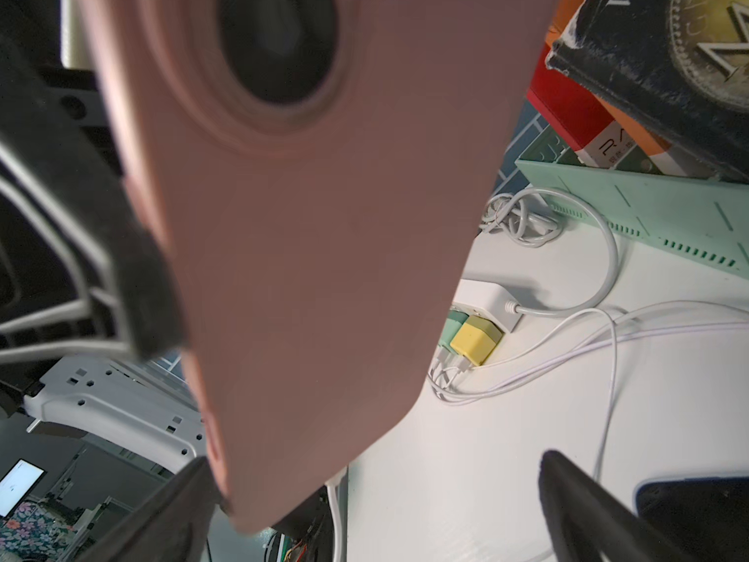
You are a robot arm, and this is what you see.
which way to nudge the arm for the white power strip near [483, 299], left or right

right

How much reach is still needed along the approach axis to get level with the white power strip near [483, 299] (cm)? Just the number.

24.7

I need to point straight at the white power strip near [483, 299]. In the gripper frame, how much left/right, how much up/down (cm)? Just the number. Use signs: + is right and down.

(12.4, 9.4)

